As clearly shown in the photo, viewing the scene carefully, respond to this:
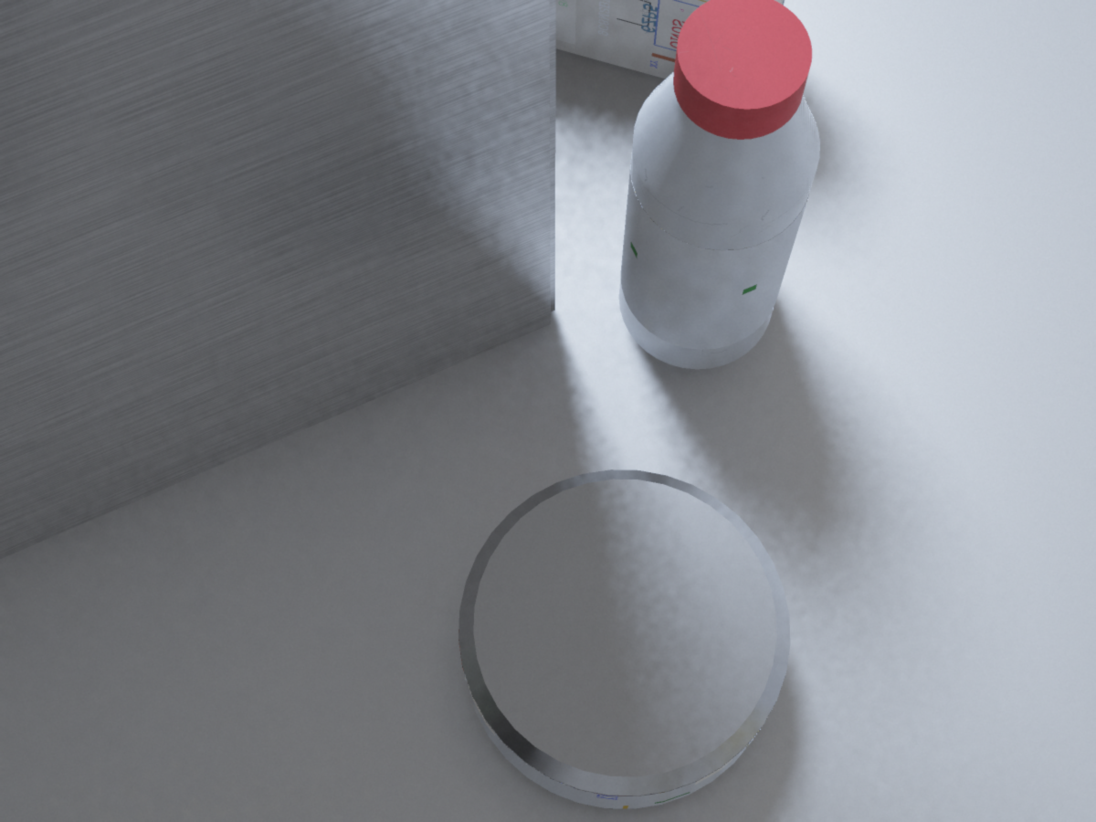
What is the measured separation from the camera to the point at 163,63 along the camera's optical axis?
0.29m

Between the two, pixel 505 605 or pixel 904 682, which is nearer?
pixel 505 605

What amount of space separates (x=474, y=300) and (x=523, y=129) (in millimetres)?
79

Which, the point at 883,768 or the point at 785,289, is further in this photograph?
the point at 785,289

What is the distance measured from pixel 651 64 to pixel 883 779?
8.87 inches

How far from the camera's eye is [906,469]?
456 mm

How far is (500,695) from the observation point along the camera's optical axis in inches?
15.69

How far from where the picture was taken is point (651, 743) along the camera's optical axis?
15.52 inches

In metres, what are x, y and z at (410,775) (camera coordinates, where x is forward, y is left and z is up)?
(0.426, 0.037, -0.097)

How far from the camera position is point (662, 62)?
1.620 feet

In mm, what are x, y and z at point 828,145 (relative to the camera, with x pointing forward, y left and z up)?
(494, -87, 82)

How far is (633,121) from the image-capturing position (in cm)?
49.7

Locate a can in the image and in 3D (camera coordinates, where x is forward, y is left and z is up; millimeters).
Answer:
[623, 637], at (404, -19, -57)

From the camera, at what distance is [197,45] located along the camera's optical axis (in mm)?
286

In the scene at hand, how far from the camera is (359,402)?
1.514 feet

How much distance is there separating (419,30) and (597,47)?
194 millimetres

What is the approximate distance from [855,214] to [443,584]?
0.552ft
